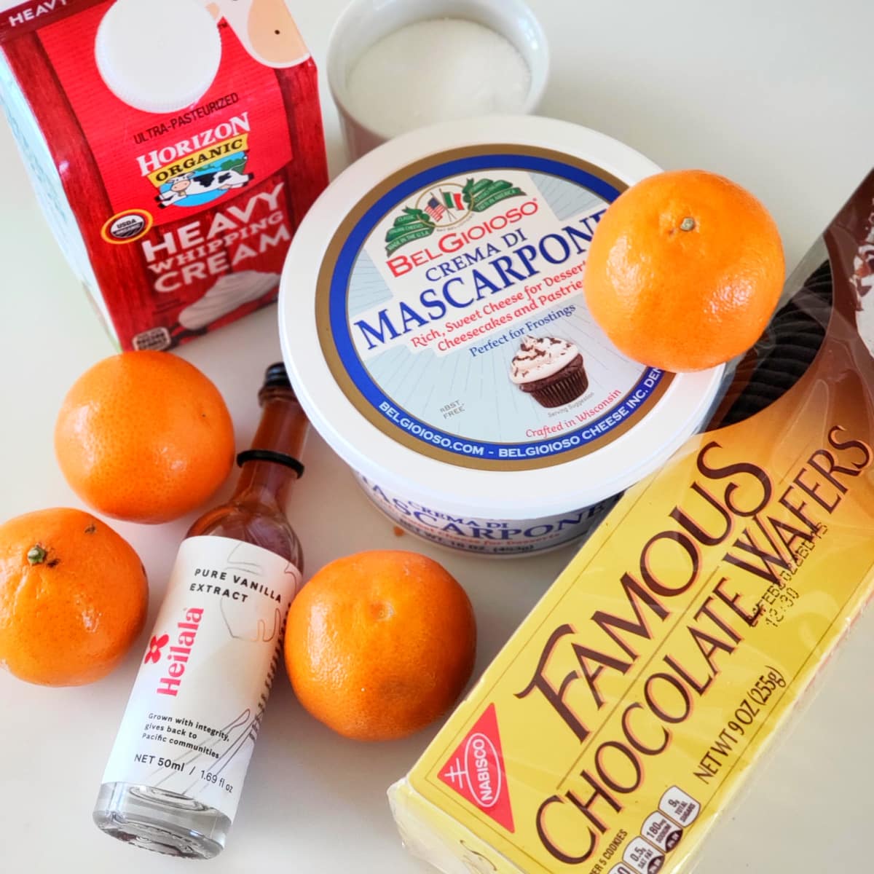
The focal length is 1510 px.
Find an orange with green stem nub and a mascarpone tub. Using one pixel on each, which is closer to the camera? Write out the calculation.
Orange with green stem nub: at (683, 271), depth ≈ 36.8 cm
Mascarpone tub: at (478, 333), depth ≈ 41.1 cm
Compare the depths: 36.8 < 41.1
Closer to the camera: orange with green stem nub
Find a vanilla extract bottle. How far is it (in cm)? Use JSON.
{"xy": [213, 654], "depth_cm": 38.8}
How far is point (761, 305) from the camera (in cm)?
37.8
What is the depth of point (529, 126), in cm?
43.8
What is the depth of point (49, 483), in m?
0.444
